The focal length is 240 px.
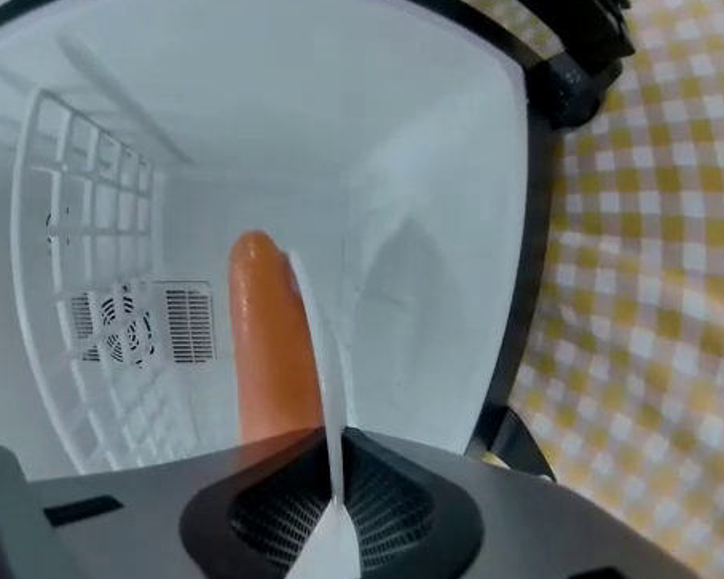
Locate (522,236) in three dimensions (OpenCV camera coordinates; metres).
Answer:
(0.061, -0.021, 0.083)

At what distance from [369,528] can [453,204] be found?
0.15 meters

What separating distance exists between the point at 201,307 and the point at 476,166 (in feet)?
0.82

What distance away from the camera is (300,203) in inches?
8.85

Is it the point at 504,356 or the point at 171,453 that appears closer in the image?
the point at 504,356

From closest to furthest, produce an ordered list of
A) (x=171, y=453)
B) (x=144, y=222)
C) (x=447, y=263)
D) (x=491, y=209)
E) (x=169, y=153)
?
(x=491, y=209)
(x=447, y=263)
(x=169, y=153)
(x=144, y=222)
(x=171, y=453)

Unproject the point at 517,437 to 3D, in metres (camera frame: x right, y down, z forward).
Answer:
(0.082, 0.074, 0.100)

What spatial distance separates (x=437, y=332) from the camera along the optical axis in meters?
0.12

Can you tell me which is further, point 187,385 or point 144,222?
point 187,385

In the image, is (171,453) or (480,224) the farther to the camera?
(171,453)

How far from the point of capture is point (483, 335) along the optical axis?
94mm

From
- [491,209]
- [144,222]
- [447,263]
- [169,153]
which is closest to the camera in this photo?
[491,209]

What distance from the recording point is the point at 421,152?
0.405ft

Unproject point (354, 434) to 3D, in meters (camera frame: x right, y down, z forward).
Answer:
(-0.002, 0.062, 0.092)

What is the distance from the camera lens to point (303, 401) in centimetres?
10.0

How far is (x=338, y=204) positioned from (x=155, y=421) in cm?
32.7

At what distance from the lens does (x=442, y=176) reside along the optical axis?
112 mm

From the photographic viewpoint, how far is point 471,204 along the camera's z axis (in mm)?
99

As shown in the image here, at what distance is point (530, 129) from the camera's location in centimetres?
7.6

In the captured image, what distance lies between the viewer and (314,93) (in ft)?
0.36

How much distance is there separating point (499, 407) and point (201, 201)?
276 mm

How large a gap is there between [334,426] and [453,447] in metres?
0.06

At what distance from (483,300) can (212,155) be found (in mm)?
224
